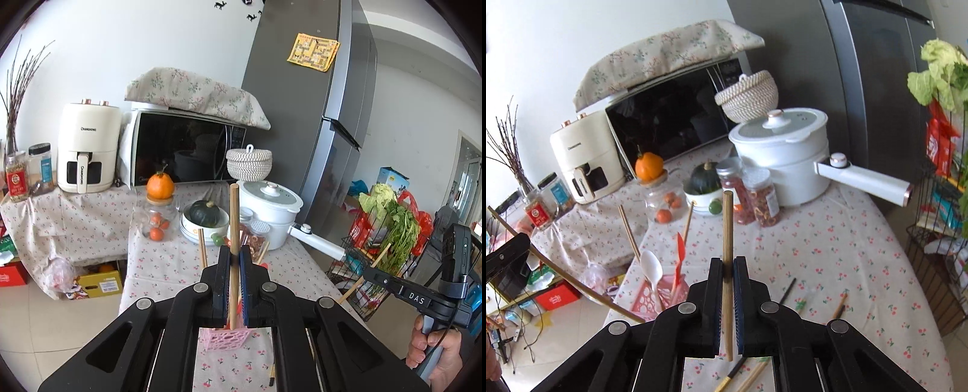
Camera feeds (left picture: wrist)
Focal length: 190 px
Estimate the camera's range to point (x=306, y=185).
About 0.790 m from the camera.

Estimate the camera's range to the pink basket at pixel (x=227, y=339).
About 0.255 m from the camera.

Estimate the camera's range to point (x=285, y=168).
About 0.858 m from the camera.

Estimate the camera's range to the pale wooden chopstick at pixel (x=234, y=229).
About 0.123 m from the camera.

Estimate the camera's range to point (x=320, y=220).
About 1.065 m from the camera.

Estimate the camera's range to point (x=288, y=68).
About 0.736 m from the camera.

